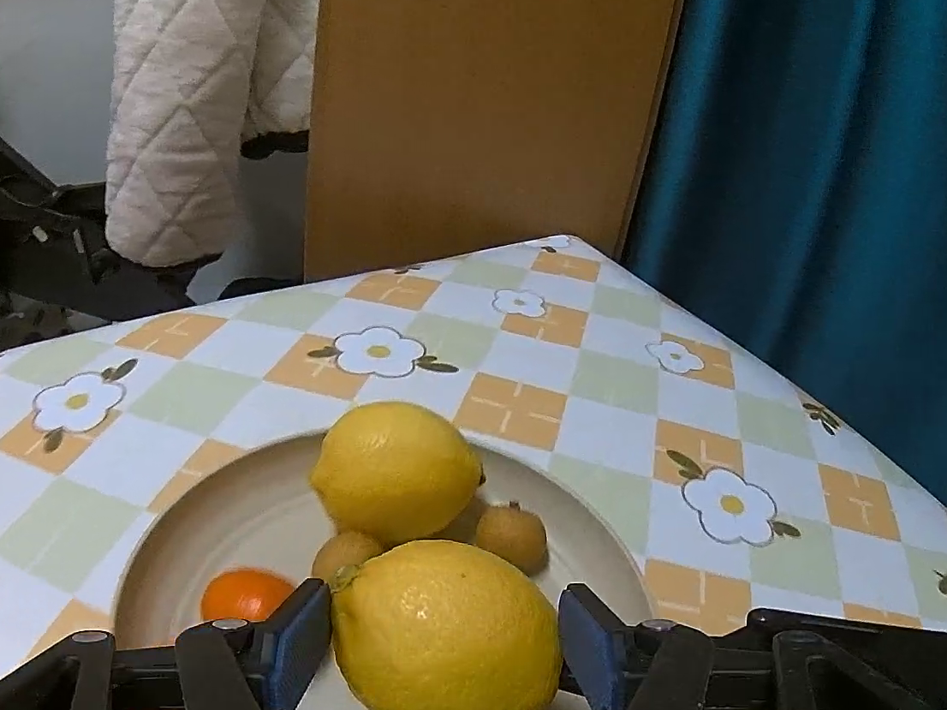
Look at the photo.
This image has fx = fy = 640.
Jaw opening for the big lemon at (393, 474)?
My estimate is 60 millimeters.
Which is closer to where the photo was taken from, the wooden board at (497, 10) or the big lemon at (393, 474)?
That would be the big lemon.
Between the plate at (254, 513) and the orange at (241, 593), what's closest to the camera?
I'd say the orange.
